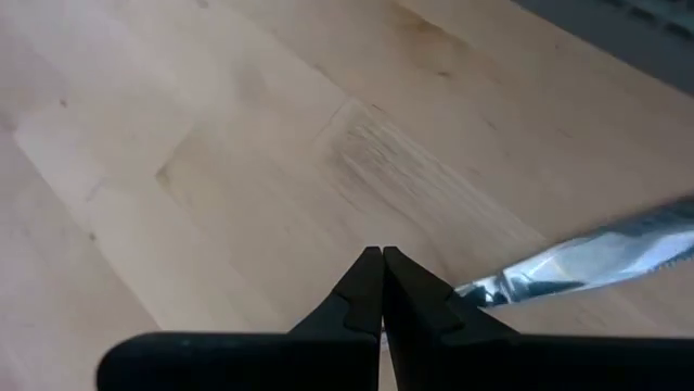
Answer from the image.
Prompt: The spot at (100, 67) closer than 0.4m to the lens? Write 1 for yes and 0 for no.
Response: 1

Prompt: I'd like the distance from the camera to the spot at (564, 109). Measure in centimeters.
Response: 13.9cm

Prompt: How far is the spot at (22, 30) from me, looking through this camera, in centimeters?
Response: 22.9cm

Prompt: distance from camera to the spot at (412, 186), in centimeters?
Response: 14.9cm

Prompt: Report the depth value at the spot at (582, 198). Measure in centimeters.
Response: 13.3cm

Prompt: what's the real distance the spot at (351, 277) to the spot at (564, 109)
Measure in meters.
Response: 0.118m

